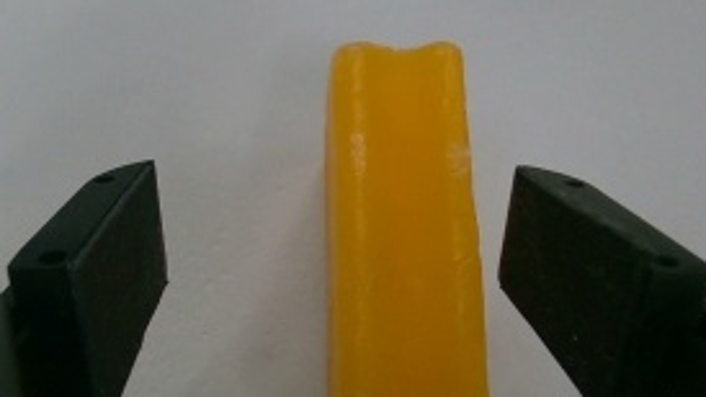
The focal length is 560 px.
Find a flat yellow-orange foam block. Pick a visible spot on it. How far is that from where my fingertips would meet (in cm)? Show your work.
Where the fingertips would meet: pixel (321, 192), depth ≈ 10.8 cm
Flat yellow-orange foam block: pixel (408, 295), depth ≈ 11.4 cm
Forward = object depth - fingertip depth = 11.4 - 10.8 = 0.6 cm
Right of the fingertips ≈ 1.8 cm
Down from the fingertips ≈ 2.1 cm
Straight-line distance = sqrt(forward^2 + right^2 + down^2) = sqrt(0.6^2 + 1.8^2 + 2.1^2) = 2.8 cm
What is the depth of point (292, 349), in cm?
17.2
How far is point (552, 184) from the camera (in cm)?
9.6
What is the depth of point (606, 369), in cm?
8.0
